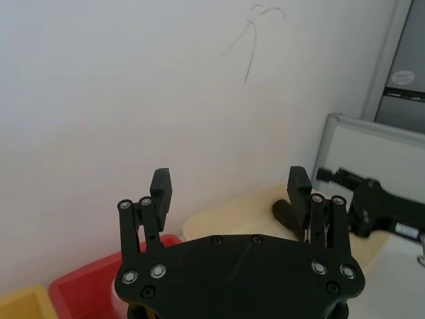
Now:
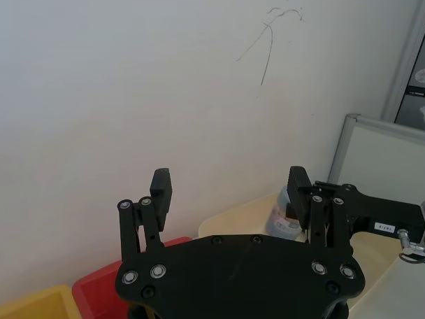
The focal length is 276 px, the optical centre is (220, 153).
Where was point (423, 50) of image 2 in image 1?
[400, 52]
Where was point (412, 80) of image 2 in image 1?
[389, 82]
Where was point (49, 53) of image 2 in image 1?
[25, 39]
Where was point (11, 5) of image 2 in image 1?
out of view
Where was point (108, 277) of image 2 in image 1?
[88, 277]
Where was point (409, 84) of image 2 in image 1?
[386, 85]
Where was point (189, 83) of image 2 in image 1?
[173, 77]
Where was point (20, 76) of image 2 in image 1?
out of view
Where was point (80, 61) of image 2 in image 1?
[57, 49]
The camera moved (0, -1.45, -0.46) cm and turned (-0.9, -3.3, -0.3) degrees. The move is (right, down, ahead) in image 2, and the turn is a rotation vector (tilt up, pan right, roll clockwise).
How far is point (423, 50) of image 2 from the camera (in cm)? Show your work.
Same point in image 1: (400, 52)
Lens distortion: small
Without the rotation = (400, 52) rotated by (0.9, 3.3, 0.3) degrees = (425, 44)
Shift in y = 44 - 50 = -6 px, too small to triangulate
Depth ≈ 79.5 cm
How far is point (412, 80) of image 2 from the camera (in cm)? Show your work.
Same point in image 1: (389, 82)
Lens distortion: small
Without the rotation = (389, 82) rotated by (0.9, 3.3, 0.3) degrees = (413, 75)
Shift in y = 75 - 80 = -5 px, too small to triangulate
Depth ≈ 83.5 cm
